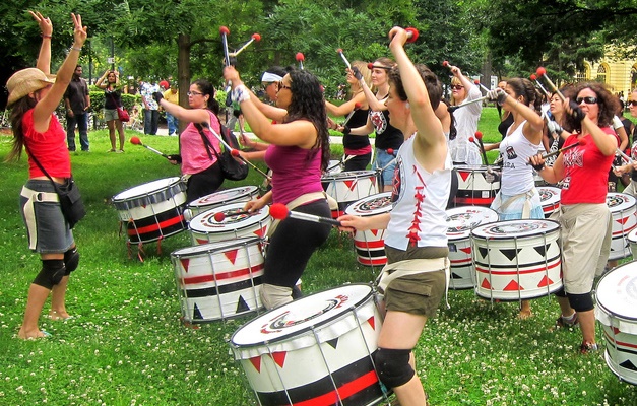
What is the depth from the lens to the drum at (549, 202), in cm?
690.2
